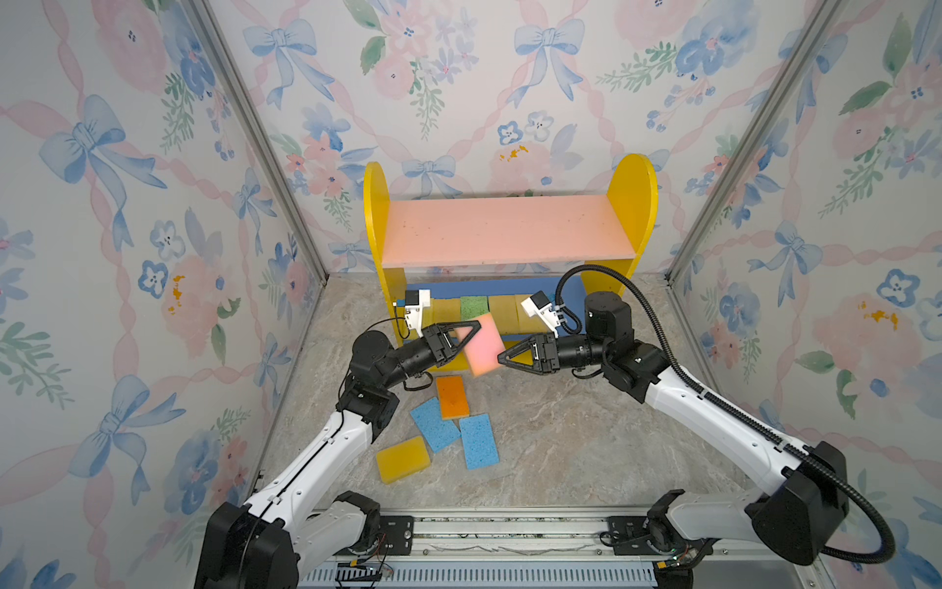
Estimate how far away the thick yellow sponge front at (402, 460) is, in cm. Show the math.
Actual size ≈ 11.7 cm
Endpoints: (377, 468), (428, 451)
Size in the image = sqrt((428 - 377)^2 + (468 - 451)^2) = 54 px
Focal length ≈ 370 px
Depth = focal length * actual size / size in the image = 370 * 11.7 / 54 = 80.2 cm
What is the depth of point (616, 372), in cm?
56.3
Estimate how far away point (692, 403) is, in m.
0.495
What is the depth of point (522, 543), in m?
0.753
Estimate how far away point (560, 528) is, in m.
0.777
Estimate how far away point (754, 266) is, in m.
0.910
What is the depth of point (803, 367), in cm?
76.7
